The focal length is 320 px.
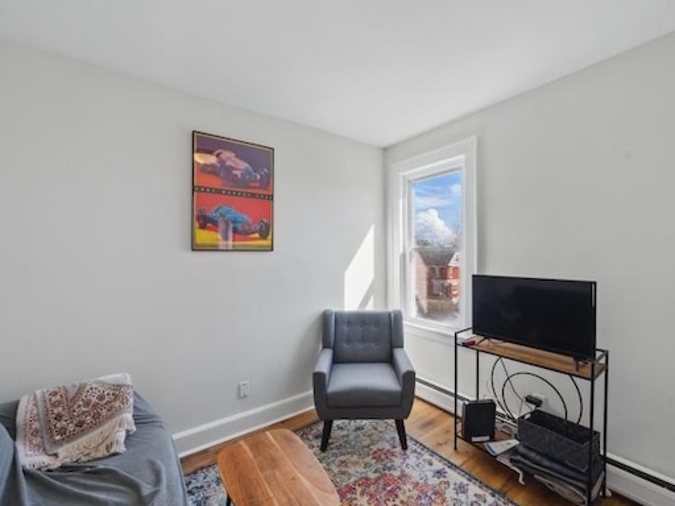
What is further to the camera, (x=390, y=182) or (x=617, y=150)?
(x=390, y=182)

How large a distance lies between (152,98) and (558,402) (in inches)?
133

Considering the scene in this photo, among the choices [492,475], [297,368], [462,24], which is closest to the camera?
[462,24]

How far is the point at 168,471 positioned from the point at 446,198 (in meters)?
2.71

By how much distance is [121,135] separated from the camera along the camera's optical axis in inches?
82.0

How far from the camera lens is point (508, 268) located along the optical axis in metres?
2.30

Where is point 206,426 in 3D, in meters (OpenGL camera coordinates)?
(-0.93, -1.25, -2.32)

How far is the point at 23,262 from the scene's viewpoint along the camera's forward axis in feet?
6.00

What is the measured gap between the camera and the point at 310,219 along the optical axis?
2842mm

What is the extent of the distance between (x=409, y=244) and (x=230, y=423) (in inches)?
87.6

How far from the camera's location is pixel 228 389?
2.43m

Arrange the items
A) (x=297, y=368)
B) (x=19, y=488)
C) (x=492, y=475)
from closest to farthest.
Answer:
1. (x=19, y=488)
2. (x=492, y=475)
3. (x=297, y=368)

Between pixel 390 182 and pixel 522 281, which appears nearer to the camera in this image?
pixel 522 281

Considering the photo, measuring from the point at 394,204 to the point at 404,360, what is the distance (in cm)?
162

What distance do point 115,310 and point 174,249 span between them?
1.64 ft

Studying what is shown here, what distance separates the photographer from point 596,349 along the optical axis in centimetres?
172

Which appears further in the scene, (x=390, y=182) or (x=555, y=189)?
(x=390, y=182)

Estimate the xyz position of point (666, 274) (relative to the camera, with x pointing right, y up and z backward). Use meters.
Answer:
(1.75, -0.12, -1.55)

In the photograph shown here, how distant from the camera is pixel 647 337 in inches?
63.2

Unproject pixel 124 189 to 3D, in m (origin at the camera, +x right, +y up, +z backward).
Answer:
(-1.32, 0.40, -2.09)

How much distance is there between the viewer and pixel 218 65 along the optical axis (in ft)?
6.51

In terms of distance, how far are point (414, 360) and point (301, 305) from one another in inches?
50.1

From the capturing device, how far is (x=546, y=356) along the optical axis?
72.2 inches
